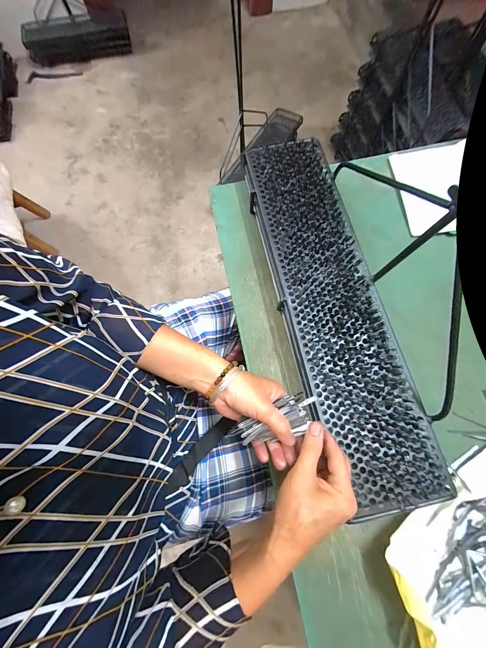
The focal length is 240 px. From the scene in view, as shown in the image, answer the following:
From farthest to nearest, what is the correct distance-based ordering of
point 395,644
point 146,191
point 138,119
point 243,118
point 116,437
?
point 138,119 → point 146,191 → point 243,118 → point 395,644 → point 116,437

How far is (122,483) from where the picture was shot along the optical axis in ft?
0.70

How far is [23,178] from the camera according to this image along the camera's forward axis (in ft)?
4.39

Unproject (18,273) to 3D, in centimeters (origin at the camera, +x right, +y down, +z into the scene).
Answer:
(-18.5, -4.2, 19.9)

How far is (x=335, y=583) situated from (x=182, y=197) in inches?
57.83

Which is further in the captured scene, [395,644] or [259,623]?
[259,623]

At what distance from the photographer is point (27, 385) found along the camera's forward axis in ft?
0.54

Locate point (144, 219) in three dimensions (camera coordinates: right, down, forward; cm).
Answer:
(-50.8, -54.0, 124.9)

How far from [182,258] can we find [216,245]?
0.17 meters

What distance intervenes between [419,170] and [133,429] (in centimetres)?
74.1

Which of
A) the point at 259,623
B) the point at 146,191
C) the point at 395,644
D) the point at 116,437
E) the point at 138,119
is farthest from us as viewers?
the point at 138,119

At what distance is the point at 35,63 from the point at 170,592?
9.477 feet

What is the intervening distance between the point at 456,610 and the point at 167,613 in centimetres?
37.2

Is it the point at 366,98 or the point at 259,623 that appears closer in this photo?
the point at 259,623

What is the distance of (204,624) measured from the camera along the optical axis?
0.21 m

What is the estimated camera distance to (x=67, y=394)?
185 millimetres

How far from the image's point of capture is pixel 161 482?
26.8 cm

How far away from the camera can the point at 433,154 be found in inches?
20.53

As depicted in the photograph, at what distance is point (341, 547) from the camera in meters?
0.34

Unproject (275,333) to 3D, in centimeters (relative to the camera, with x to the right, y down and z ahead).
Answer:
(5.8, 1.7, 43.3)

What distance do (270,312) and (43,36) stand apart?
8.364 ft

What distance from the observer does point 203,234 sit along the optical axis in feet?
3.88

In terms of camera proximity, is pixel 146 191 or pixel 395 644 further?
pixel 146 191
